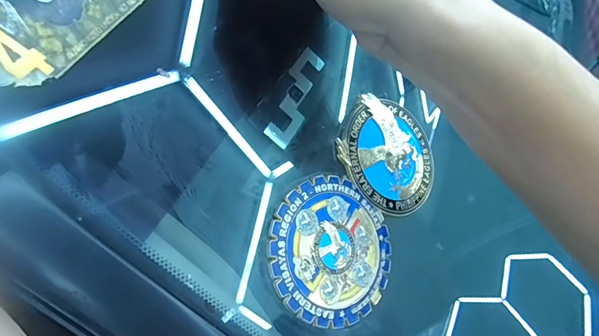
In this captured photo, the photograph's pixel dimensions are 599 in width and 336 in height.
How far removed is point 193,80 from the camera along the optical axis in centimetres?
17.2

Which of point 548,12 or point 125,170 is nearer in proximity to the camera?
point 125,170

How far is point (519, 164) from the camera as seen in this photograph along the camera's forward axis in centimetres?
17.2

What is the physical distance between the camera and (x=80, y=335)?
0.406ft

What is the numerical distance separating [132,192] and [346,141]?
0.113 m

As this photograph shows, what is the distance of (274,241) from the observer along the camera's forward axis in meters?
0.172

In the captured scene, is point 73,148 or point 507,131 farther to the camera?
point 507,131

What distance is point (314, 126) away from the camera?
20.3 centimetres

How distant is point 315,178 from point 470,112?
0.260 feet

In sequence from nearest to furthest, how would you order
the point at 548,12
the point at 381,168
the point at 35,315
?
the point at 35,315, the point at 381,168, the point at 548,12

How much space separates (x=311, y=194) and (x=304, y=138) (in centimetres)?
3.2

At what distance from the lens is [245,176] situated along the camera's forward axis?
0.177m

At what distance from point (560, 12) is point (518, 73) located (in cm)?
111.5

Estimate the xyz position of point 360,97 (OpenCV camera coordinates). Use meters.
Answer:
(0.036, -0.043, 0.223)

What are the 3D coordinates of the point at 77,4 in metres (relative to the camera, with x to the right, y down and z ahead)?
(-0.092, -0.067, 0.153)

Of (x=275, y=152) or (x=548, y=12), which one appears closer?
(x=275, y=152)

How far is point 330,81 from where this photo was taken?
218mm

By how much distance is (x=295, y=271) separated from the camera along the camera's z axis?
175 millimetres

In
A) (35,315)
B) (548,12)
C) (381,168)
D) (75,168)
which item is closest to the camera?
(35,315)

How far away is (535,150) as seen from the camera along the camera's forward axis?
163 mm

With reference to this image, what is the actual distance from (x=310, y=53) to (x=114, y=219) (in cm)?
13.6

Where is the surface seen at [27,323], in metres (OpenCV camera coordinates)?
(-0.083, 0.048, 0.114)
